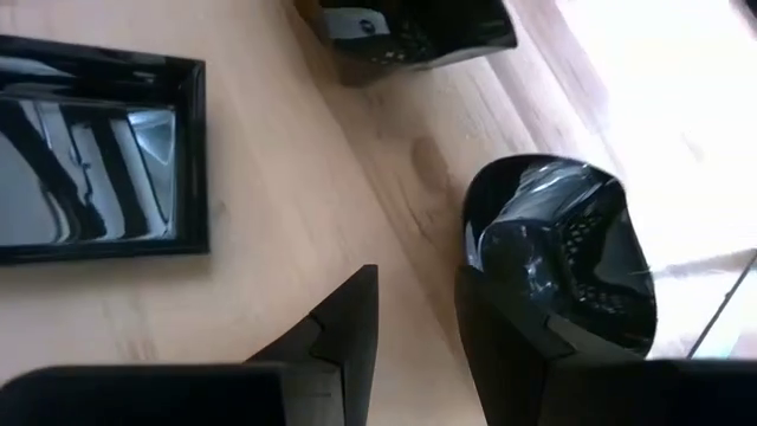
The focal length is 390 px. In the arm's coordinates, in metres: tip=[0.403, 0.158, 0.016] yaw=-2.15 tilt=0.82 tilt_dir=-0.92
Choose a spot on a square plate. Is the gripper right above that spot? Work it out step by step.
Square plate: at (96, 154)
Where the gripper would land: (387, 297)
Offset right in the picture ≈ -0.092 m
Offset up in the picture ≈ 0.031 m
Picture right, in the arm's axes = (cos(yaw), sin(yaw)) = (cos(-2.15), sin(-2.15)) = (-0.547, -0.837)
Picture up, in the arm's axes = (-sin(yaw), cos(yaw)) = (0.837, -0.547)
Move = offset right × picture right + offset up × picture up = -0.092 × (-0.547, -0.837) + 0.031 × (0.837, -0.547) = (0.076, 0.060) m
Goal = tip + move = (0.403, 0.158) + (0.076, 0.060) = (0.479, 0.218) m
Distance to move = √(0.076² + 0.060²) = 0.097 m
Lined up (within 0.02 m)? 0.097 ≥ 0.02, so no
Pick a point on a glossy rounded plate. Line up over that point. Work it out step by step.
Glossy rounded plate: at (556, 256)
Where the gripper would land: (387, 297)
Offset right in the picture ≈ 0.074 m
Offset up in the picture ≈ 0.021 m
Picture right, in the arm's axes = (cos(yaw), sin(yaw)) = (cos(-2.15), sin(-2.15)) = (-0.547, -0.837)
Picture up, in the arm's axes = (-sin(yaw), cos(yaw)) = (0.837, -0.547)
Move = offset right × picture right + offset up × picture up = 0.074 × (-0.547, -0.837) + 0.021 × (0.837, -0.547) = (-0.023, -0.073) m
Goal = tip + move = (0.403, 0.158) + (-0.023, -0.073) = (0.380, 0.085) m
Distance to move = √((-0.023)² + (-0.073)²) = 0.077 m
Lined up before the move (within 0.02 m)? 0.077 ≥ 0.02, so no
